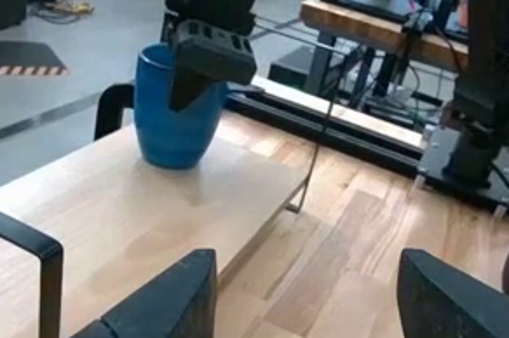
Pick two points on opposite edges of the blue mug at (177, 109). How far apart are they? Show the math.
True span ≈ 8.2 cm
Opposite edges: (134, 96), (219, 123)
Span in pixels = √((219 - 134)² + (123 - 96)²) = 89 px
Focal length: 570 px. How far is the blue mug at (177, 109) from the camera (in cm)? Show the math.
Depth = focal length × true span / span in pixels = 570 × 8.2 / 89 = 52.5 cm
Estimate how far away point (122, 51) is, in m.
3.624
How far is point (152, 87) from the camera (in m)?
0.509
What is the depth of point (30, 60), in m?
3.204
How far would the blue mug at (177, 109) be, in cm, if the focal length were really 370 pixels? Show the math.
Depth = focal length × true span / span in pixels = 370 × 8.2 / 89 = 34.1 cm
